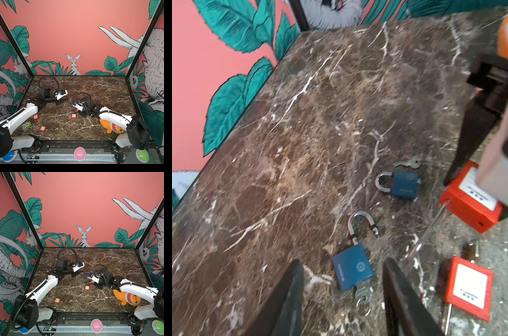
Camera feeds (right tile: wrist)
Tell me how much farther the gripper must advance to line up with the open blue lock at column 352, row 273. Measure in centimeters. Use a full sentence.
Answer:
Measured along the approach axis, the fingertips are short of the open blue lock at column 352, row 273 by 10.5 cm.
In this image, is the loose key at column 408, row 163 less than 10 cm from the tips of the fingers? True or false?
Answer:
false
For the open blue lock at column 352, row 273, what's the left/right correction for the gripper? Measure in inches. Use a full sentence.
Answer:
Lining my fingers up with the open blue lock at column 352, row 273 takes a sideways move of 0.7 in to the right.
